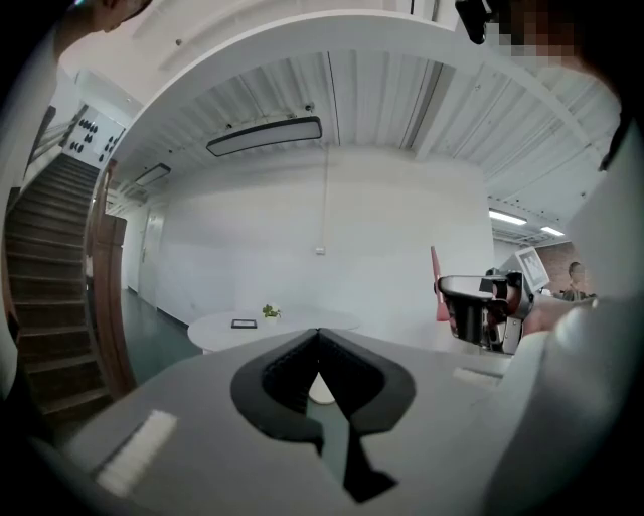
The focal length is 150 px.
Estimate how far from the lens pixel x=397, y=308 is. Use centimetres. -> 135.9 centimetres
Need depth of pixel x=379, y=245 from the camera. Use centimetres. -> 145.0 centimetres
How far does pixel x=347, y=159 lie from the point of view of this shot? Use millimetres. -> 1600 millimetres
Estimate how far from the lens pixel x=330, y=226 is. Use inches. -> 61.4 inches
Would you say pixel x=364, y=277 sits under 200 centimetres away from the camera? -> Yes
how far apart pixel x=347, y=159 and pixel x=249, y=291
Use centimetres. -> 193.3 centimetres
